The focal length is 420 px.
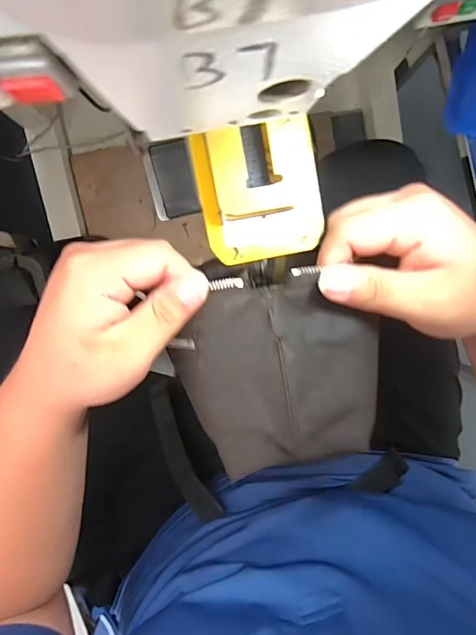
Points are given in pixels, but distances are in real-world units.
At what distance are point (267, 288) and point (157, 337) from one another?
0.069 metres

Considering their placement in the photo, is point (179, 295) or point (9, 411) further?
point (9, 411)

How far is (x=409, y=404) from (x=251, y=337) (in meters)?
0.234

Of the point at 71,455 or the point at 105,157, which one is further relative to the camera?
the point at 105,157

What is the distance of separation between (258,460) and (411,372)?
22.4 cm

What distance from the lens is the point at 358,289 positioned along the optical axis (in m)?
0.232

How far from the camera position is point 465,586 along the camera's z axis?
0.232 m

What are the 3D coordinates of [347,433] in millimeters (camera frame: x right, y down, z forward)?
(65, 69, 237)

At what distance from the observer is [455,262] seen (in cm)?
21.9

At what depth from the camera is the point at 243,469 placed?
0.238 metres

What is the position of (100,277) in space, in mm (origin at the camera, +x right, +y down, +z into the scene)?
(-71, -20, 222)

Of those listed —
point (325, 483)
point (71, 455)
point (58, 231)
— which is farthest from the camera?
point (58, 231)

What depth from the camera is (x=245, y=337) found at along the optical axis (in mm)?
243

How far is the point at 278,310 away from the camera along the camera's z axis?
24.2cm

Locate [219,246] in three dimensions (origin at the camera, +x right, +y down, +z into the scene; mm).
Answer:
(-10, -41, 255)

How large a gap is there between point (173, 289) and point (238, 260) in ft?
0.154

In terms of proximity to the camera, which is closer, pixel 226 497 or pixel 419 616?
pixel 419 616

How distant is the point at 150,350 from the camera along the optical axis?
23.2 cm

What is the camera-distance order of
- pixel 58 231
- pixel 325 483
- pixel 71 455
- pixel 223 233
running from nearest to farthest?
pixel 223 233 → pixel 71 455 → pixel 325 483 → pixel 58 231

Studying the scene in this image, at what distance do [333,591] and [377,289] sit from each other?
207mm

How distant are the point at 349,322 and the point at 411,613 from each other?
0.582ft

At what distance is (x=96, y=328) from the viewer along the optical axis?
223 mm

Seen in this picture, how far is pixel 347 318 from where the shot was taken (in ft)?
0.807
